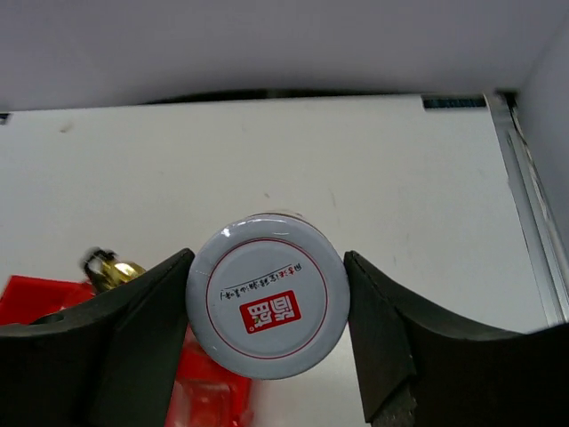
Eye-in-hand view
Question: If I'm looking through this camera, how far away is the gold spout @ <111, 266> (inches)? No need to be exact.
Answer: That's 9 in.

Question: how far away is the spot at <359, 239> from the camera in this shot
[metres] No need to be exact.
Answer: Looks like 0.53 m.

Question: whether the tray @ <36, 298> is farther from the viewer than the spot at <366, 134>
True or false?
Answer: False

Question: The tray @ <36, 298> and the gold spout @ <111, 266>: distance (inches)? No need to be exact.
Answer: Roughly 14 in.

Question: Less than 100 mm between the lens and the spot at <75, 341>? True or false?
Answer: True

